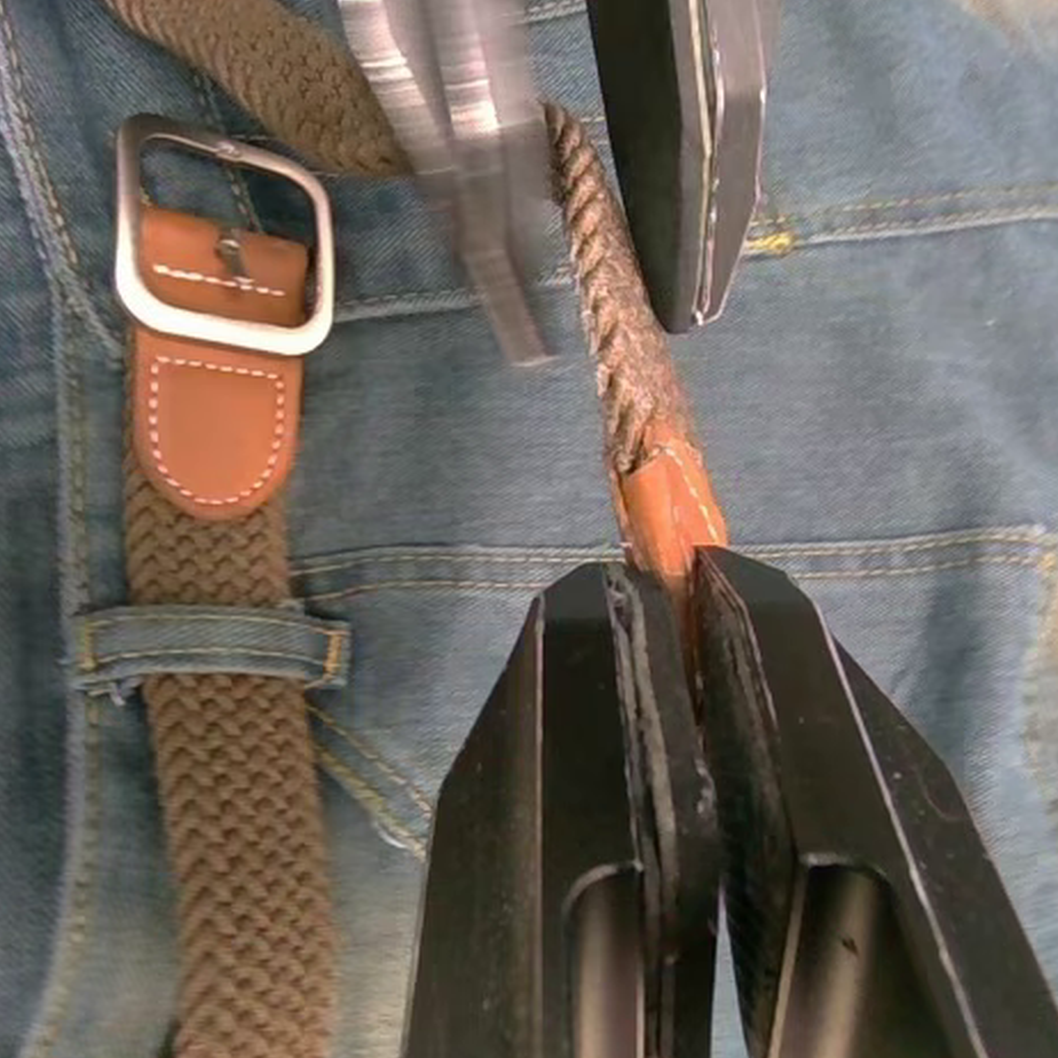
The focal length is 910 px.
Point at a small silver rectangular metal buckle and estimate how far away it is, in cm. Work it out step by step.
Pixel: (156, 314)
Edge pixels: (118, 232), (333, 237)
Span in pixels = sqrt((333 - 118)^2 + (237 - 232)^2) = 215 px
True span ≈ 4.0 cm
Distance from the camera = focal length * true span / span in pixels = 910 * 4.0 / 215 = 16.9 cm
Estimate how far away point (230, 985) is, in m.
0.157
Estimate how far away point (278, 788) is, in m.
0.168
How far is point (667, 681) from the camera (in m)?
0.071
